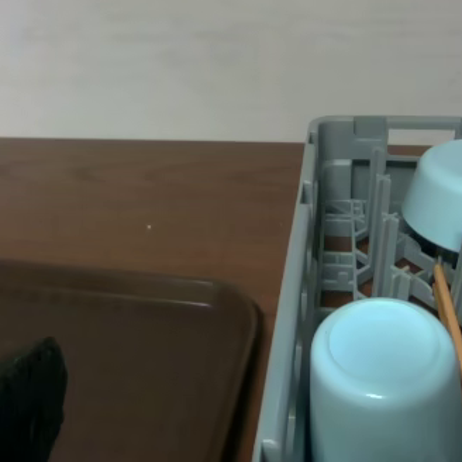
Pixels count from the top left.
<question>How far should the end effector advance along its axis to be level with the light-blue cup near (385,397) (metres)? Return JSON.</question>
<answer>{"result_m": 0.045}</answer>
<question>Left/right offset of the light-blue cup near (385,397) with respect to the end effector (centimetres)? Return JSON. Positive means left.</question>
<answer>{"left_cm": -3.8}</answer>
